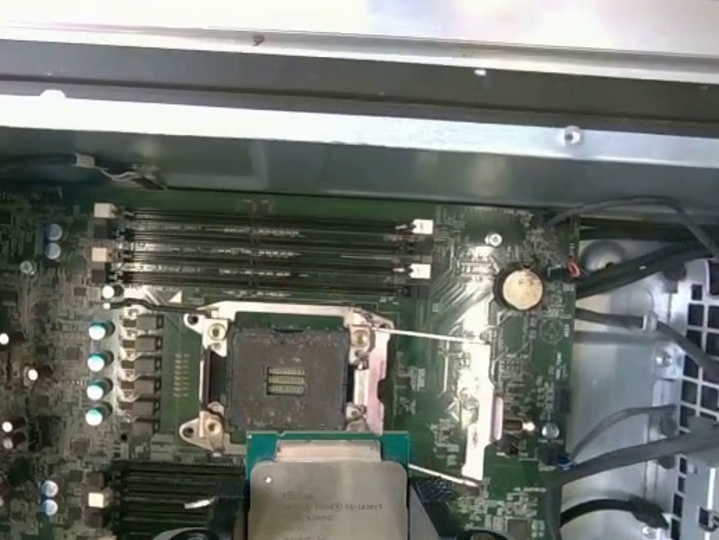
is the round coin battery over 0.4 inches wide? Yes
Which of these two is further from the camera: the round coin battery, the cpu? round coin battery
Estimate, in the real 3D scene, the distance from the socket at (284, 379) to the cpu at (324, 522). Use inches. 5.1
